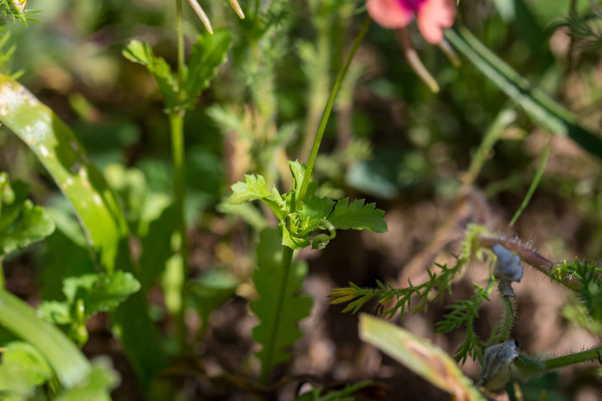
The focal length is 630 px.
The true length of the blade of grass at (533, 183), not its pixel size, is 1.2 inches.
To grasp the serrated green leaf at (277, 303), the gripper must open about 0.7 inches.
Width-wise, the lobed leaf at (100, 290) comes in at 0.4 inches.
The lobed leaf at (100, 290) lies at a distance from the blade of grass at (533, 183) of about 5.4 inches.
